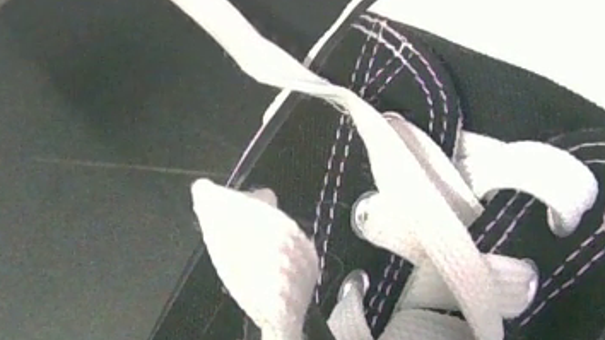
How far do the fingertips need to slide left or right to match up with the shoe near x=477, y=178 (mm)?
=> 38 to the right
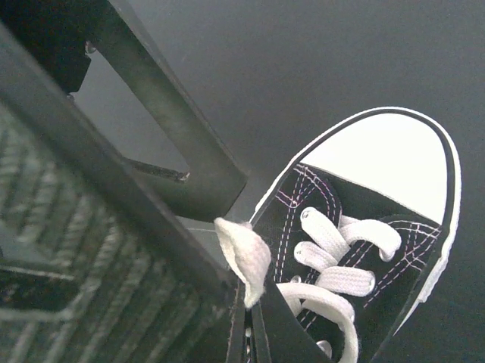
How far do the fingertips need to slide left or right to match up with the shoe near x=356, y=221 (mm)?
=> 48 to the right
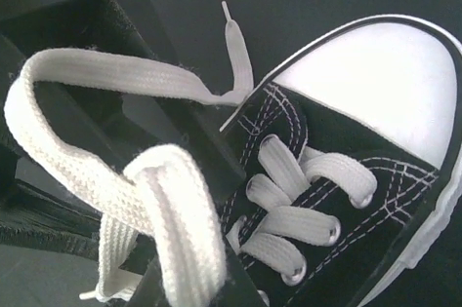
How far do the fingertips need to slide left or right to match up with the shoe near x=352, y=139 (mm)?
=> 54 to the right
